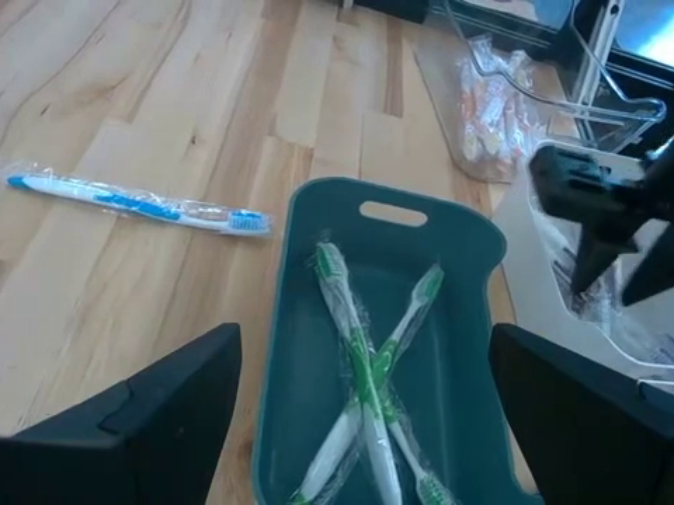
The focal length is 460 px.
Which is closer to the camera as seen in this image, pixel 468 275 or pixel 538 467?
pixel 538 467

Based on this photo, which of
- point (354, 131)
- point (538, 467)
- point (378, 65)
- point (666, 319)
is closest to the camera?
point (538, 467)

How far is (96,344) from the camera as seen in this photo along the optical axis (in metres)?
0.273

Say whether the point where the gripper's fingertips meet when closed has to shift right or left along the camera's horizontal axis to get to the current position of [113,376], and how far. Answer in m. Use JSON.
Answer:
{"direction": "left", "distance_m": 0.142}

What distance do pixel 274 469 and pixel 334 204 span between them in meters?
0.166

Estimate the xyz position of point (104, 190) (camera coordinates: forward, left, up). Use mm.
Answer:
(330, 171, 46)

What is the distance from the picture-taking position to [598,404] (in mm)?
70

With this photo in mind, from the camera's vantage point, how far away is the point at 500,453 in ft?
0.816

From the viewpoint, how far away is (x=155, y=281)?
306 mm

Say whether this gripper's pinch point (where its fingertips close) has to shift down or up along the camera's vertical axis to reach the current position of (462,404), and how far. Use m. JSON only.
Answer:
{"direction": "down", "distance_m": 0.078}

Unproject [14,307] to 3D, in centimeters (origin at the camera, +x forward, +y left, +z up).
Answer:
(27.2, 19.6, -3.4)

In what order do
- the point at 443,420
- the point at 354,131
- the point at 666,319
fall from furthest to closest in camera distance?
1. the point at 354,131
2. the point at 666,319
3. the point at 443,420

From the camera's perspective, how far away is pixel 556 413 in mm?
81

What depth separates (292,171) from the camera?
0.398 metres

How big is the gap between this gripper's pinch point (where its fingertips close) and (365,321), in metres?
0.207

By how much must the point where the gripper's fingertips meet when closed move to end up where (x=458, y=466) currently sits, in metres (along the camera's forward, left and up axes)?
(0.167, -0.065, -0.111)

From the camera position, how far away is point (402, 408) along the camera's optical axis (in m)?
0.293

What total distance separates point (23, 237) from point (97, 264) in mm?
52

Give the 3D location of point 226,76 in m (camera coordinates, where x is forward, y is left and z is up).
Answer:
(0.448, 0.109, 0.174)

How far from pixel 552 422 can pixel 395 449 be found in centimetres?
21.3

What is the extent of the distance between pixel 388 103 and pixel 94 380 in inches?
15.13

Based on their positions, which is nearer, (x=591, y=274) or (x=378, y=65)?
(x=591, y=274)

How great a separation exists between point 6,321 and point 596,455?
30.8 cm

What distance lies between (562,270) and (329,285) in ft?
0.654

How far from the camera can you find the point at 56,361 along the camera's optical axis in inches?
10.29

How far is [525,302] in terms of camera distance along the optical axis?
13.69 inches
